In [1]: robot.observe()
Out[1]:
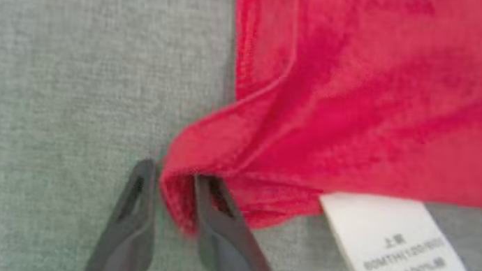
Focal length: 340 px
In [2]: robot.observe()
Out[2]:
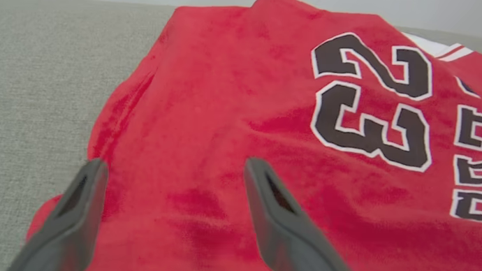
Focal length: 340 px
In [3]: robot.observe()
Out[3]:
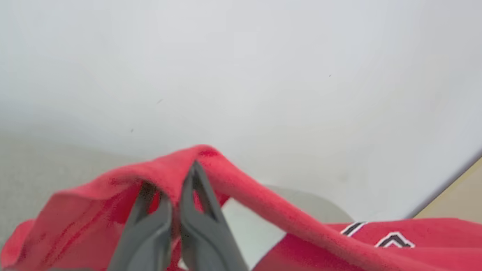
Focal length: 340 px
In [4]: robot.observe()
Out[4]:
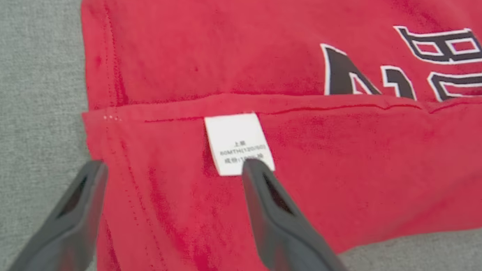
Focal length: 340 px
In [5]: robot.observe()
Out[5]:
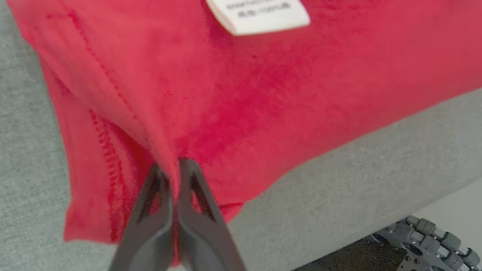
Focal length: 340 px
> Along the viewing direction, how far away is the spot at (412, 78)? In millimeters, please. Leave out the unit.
172
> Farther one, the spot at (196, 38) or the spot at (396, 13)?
spot at (396, 13)
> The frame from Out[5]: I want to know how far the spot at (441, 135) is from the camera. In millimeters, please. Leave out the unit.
230
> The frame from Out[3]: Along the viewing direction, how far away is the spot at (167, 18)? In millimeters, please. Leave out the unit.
652
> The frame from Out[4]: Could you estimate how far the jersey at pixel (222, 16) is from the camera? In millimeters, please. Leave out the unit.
193
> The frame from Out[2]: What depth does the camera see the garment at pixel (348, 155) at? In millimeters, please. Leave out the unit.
210
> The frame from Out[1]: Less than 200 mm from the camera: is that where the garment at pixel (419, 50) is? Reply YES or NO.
YES
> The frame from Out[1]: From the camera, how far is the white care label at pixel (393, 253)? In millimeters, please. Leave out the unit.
108
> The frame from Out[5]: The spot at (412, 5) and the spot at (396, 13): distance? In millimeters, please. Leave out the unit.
12
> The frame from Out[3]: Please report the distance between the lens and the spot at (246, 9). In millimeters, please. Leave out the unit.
627
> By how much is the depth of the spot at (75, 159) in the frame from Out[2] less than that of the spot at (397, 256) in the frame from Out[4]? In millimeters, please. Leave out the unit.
40
